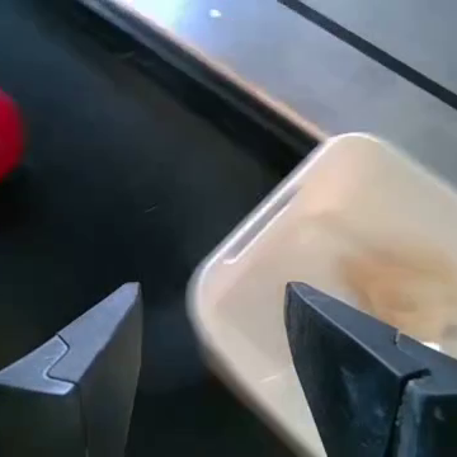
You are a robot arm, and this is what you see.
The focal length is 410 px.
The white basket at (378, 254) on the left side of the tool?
No.
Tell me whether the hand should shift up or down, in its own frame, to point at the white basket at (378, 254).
Down.
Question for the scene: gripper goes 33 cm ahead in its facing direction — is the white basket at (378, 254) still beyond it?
No.
